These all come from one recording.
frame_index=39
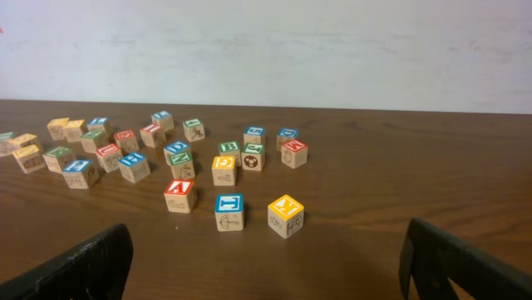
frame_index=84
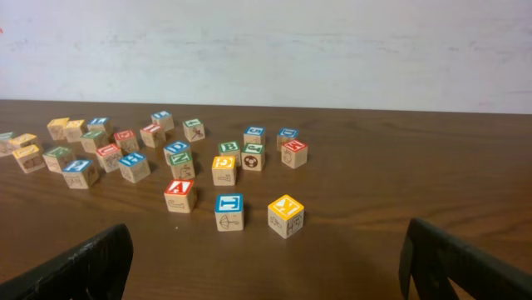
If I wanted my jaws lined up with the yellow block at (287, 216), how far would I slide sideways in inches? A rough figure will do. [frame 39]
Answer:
1 inch to the right.
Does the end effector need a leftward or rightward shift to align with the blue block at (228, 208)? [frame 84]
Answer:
Left.
